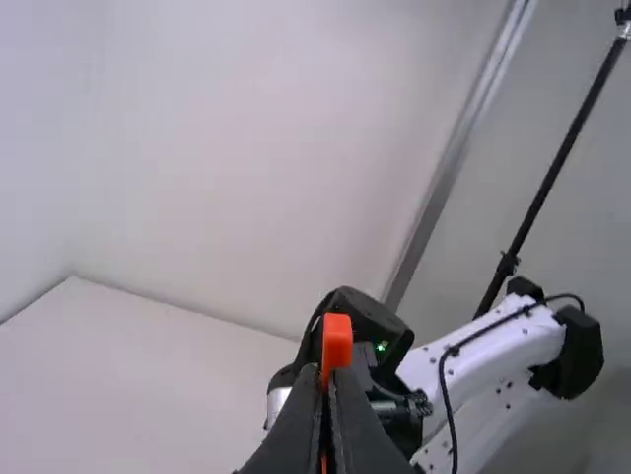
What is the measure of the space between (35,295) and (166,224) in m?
0.309

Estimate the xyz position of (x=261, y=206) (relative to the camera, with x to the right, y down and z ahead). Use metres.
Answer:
(-0.148, -0.080, 0.916)

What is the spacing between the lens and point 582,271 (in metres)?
0.964

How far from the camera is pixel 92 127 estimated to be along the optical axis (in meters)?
0.847

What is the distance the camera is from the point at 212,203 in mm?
910

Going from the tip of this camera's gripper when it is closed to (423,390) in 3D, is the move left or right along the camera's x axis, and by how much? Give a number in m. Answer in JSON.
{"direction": "right", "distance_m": 0.087}

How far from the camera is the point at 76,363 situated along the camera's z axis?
0.701m

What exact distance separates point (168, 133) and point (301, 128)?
0.298 m

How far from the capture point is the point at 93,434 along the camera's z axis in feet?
1.924

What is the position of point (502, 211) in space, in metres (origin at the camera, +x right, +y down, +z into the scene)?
(0.422, -0.068, 0.908)

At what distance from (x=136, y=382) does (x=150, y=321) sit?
20.3 centimetres

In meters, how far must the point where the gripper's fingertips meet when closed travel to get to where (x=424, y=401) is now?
0.264

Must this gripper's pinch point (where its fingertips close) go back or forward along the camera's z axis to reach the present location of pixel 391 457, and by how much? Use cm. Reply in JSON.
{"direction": "back", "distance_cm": 4.0}

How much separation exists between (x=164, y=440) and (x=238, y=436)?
0.124 metres

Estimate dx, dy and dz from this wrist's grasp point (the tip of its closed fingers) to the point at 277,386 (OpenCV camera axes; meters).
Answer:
(-0.037, 0.082, 0.211)

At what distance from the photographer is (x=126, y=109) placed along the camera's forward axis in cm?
83.7

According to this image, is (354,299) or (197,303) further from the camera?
(197,303)

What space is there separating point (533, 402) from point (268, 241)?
65.7cm

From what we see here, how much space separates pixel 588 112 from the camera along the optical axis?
1.948ft

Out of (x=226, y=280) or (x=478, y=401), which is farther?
(x=226, y=280)

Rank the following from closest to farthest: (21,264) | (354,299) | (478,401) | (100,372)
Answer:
(354,299), (478,401), (100,372), (21,264)

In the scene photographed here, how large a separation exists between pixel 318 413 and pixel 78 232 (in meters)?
1.038

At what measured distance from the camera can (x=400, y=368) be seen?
1.170 feet

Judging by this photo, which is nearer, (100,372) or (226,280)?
(100,372)

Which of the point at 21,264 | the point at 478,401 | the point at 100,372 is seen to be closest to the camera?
the point at 478,401

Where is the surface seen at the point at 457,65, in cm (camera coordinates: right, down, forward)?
(28.9, -37.7, 82.5)

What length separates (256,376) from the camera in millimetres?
843
